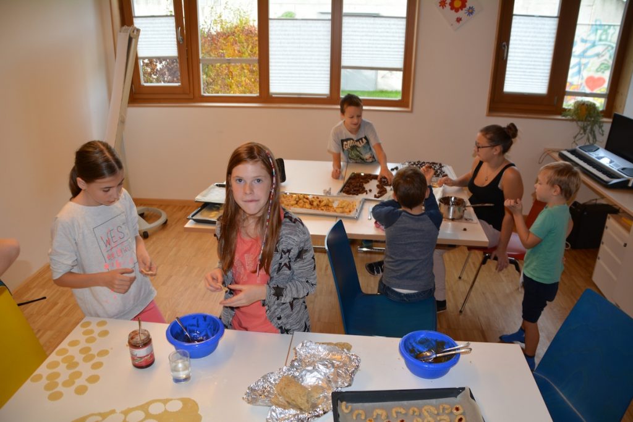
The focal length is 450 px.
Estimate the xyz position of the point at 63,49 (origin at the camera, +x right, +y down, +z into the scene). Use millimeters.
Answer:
(-2069, -1319, 3684)

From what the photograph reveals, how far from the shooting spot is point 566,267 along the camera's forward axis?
144 inches

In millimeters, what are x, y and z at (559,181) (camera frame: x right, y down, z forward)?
(1178, -141, 2188)

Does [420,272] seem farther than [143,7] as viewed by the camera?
No

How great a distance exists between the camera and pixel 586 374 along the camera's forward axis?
1.58m

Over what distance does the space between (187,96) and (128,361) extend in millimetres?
3656

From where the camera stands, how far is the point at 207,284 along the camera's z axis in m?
1.61

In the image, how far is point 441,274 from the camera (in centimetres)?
285

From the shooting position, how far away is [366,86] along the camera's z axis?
4.53m

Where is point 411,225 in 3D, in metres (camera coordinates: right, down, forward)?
(0.45, 0.07, 2.15)

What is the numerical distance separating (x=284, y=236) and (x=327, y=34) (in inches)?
129

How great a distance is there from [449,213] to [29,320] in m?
2.71

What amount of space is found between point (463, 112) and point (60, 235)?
3701 mm

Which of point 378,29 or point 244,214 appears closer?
point 244,214

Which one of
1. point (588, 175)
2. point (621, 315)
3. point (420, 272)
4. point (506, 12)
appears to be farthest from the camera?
point (506, 12)

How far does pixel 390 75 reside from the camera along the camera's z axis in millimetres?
4477

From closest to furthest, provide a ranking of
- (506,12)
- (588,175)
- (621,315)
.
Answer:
(621,315) → (588,175) → (506,12)

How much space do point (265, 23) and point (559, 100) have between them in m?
2.93

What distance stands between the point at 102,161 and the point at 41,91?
2.27m

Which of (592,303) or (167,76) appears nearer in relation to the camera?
(592,303)

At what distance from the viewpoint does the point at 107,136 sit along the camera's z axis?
12.0ft

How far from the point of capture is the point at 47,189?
3.54m

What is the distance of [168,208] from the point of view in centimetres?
478
